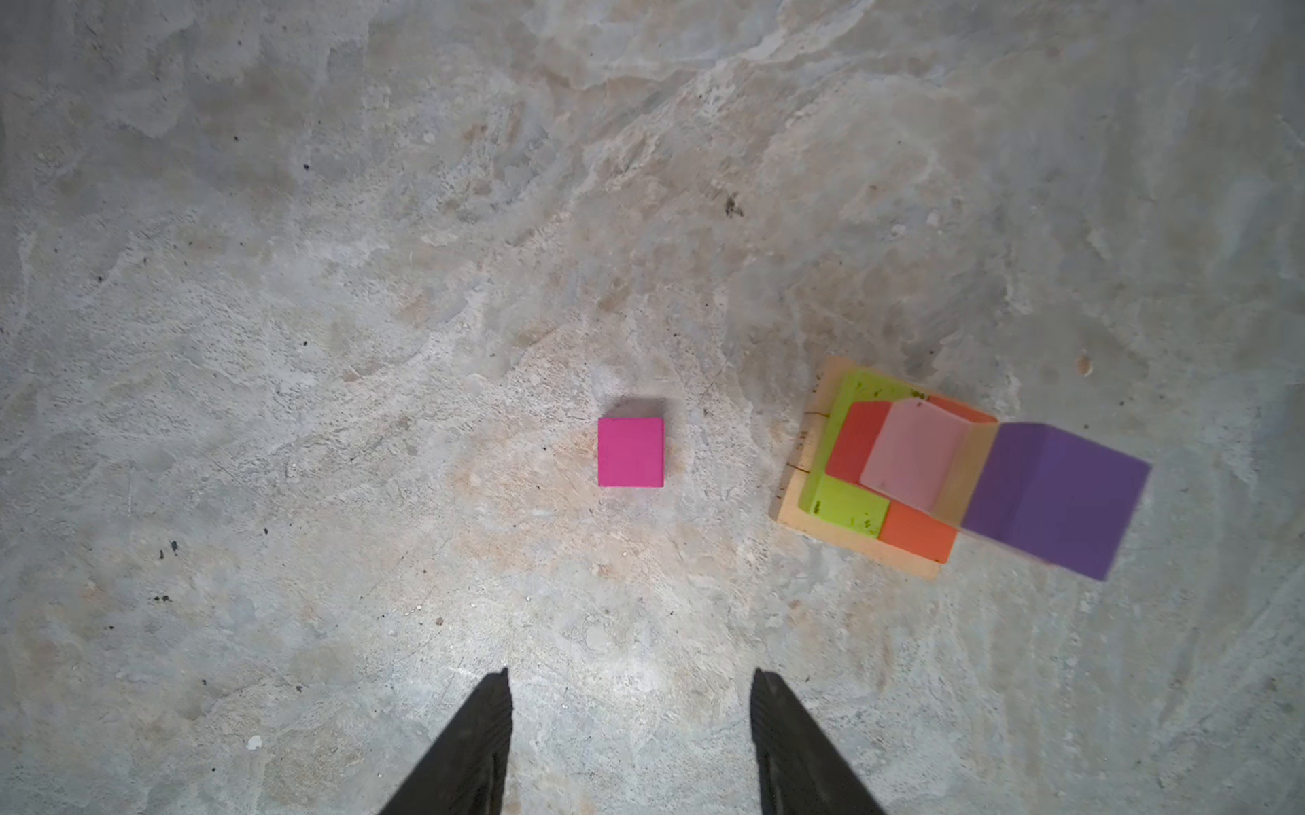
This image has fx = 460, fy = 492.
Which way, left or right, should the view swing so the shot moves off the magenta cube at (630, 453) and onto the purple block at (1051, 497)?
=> right
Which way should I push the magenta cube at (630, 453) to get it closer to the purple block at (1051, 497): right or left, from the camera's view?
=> right
